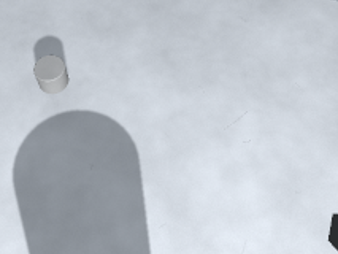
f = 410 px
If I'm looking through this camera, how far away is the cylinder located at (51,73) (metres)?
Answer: It's roughly 0.346 metres from the lens.
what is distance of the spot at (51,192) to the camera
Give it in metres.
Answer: 0.324 metres from the camera.
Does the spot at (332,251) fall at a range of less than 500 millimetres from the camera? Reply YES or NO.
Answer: YES
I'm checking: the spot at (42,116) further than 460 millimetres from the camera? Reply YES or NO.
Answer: NO
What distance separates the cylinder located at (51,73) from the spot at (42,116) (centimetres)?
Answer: Just about 4.0 centimetres.
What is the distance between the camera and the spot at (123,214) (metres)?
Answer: I'd estimate 0.321 metres.
